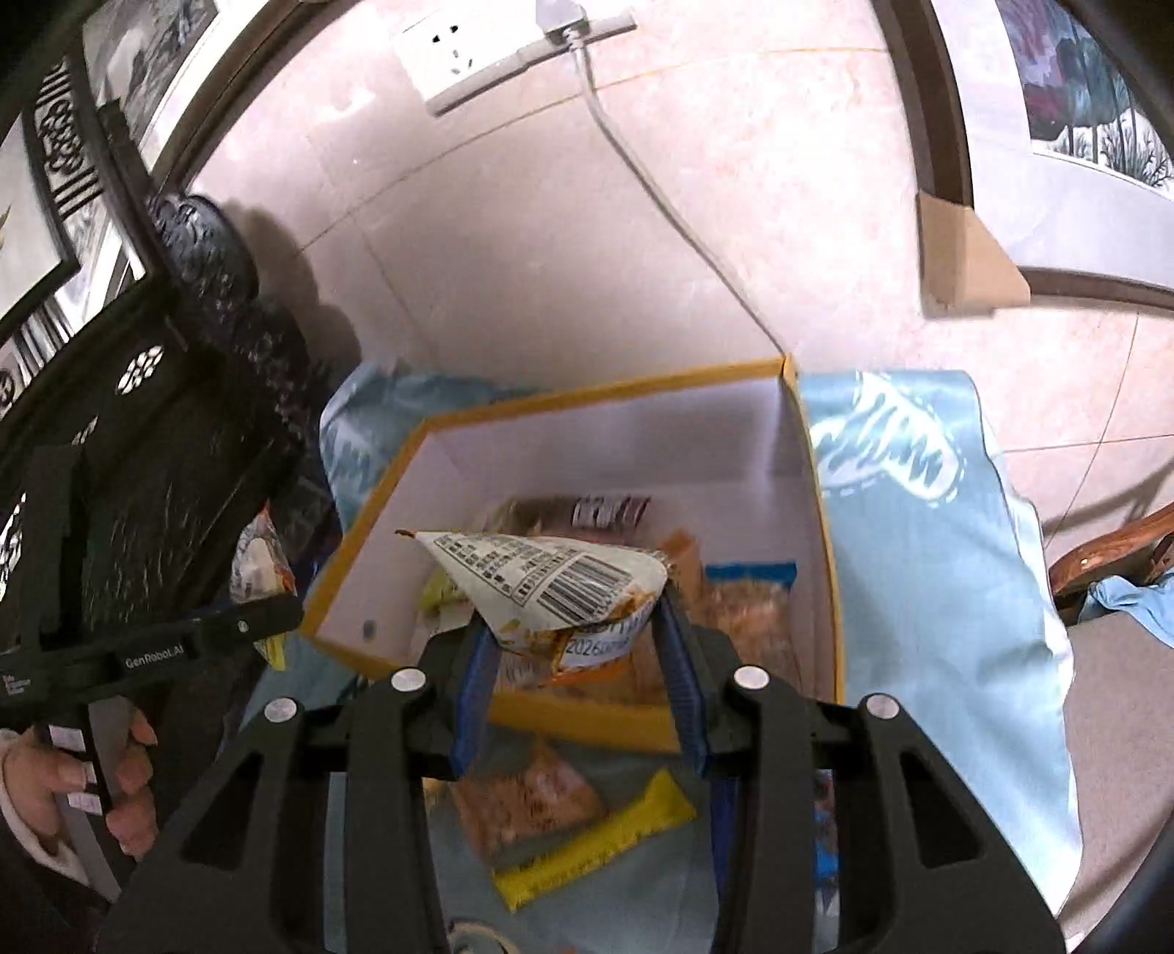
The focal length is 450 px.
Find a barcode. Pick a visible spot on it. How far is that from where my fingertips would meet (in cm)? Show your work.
Where the fingertips would meet: pixel (586, 604), depth ~ 12.9 cm
Barcode: pixel (580, 594), depth ~ 10.0 cm
Ahead = object depth - fingertip depth = 10.0 - 12.9 = -2.9 cm
Right of the fingertips ~ -0.2 cm
Down from the fingertips ~ -1.0 cm
Straight-line distance = sqrt(ahead**2 + right**2 + down**2) = sqrt((-2.9)**2 + (-0.2)**2 + (-1.0)**2) = 3.1 cm
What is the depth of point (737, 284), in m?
0.319
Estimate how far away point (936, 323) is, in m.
0.280
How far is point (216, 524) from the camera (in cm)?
37.7
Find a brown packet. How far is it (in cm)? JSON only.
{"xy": [548, 796], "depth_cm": 22.0}
